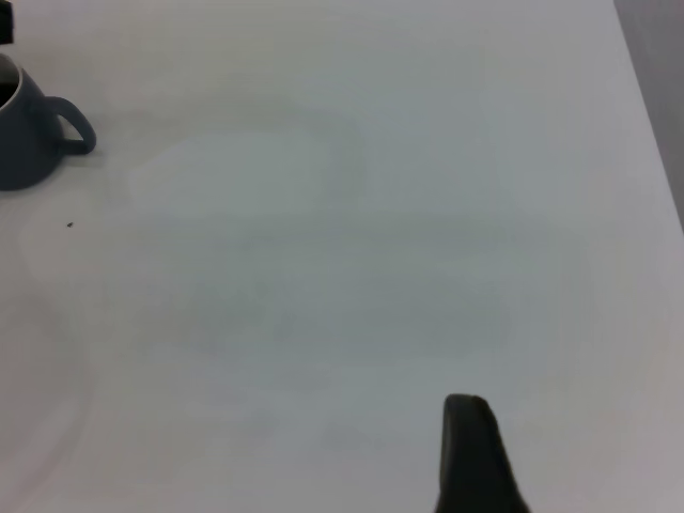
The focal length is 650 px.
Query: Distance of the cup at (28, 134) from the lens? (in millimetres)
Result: 533 millimetres
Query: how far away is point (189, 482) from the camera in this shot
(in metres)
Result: 0.447 metres
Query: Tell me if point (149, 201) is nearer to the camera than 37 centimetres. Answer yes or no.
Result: no
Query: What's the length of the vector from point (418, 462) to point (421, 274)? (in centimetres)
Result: 14.9 centimetres
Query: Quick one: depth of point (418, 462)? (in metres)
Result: 0.456 metres
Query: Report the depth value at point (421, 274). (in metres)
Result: 0.528 metres
